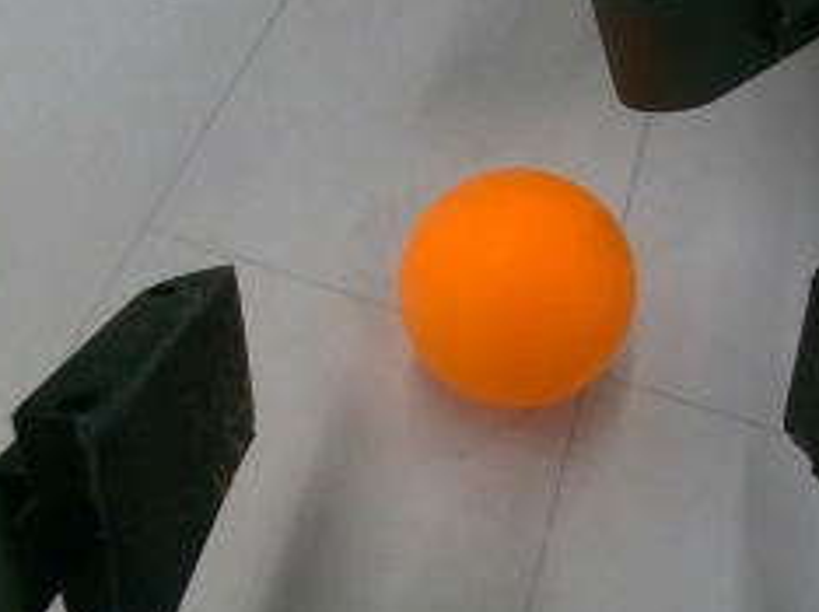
the ball est. width (cm) ... 4
